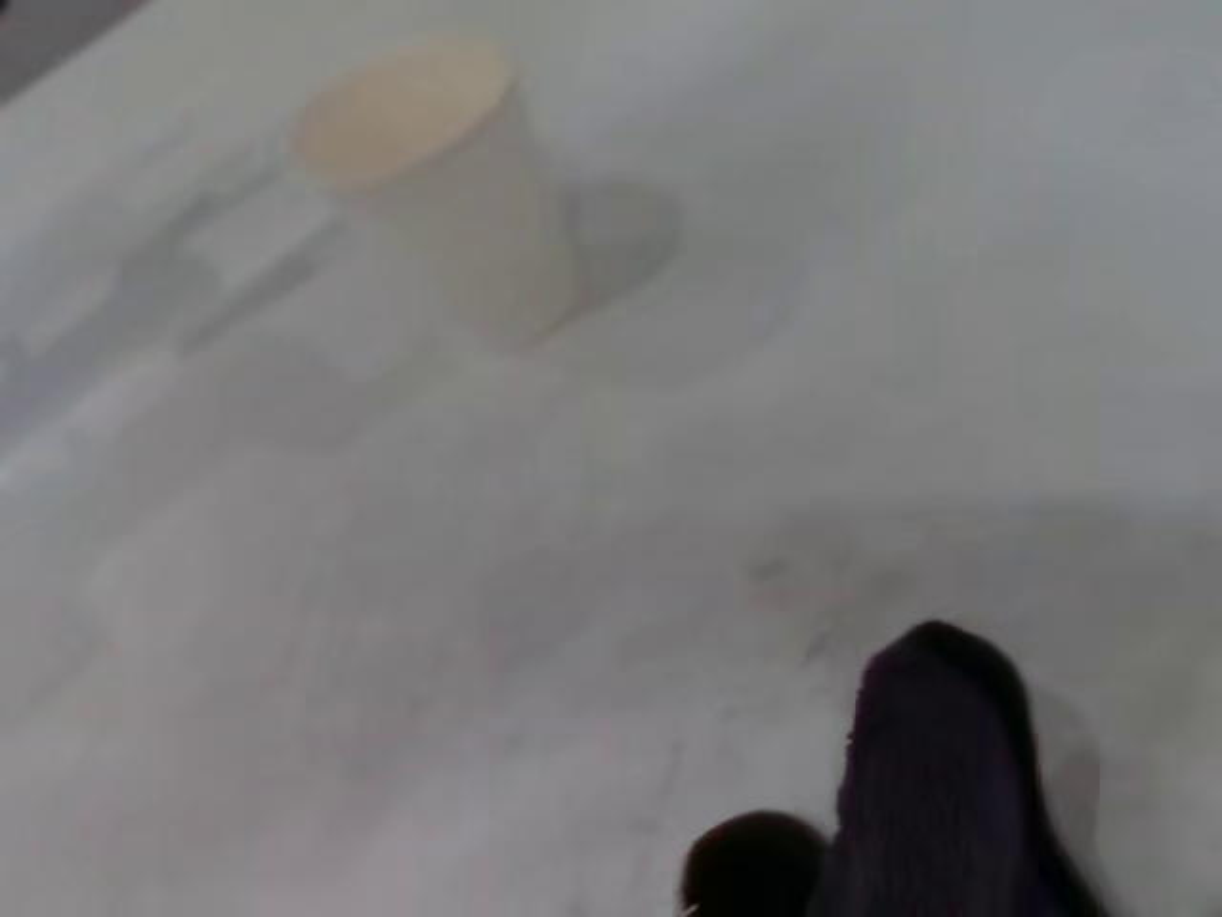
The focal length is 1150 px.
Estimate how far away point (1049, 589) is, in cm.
27.0
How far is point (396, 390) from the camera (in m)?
0.394
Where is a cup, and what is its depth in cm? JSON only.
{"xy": [449, 182], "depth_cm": 32.2}
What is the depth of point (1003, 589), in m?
0.274
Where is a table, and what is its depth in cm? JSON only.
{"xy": [289, 633], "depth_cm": 34.1}
